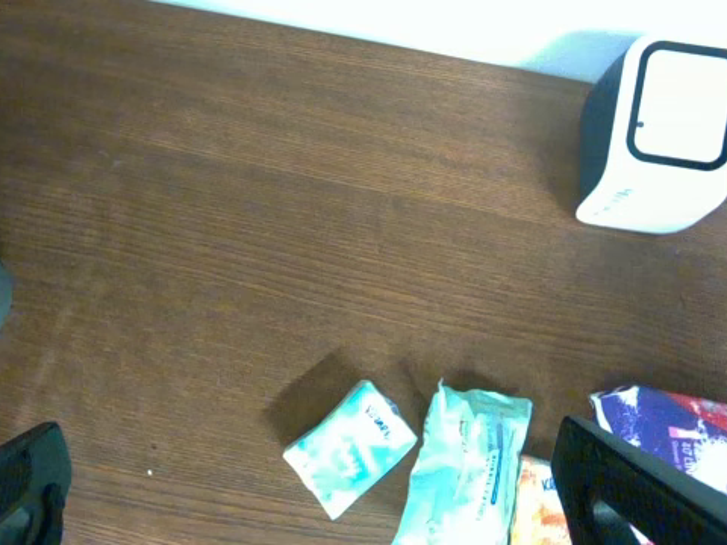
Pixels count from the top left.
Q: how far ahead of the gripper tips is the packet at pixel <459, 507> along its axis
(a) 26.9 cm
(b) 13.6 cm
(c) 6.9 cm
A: (b) 13.6 cm
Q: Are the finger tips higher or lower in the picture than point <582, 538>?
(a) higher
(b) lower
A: (a) higher
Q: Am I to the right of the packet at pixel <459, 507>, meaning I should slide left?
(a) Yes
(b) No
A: (b) No
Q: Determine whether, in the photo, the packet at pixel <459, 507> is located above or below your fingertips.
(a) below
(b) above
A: (a) below
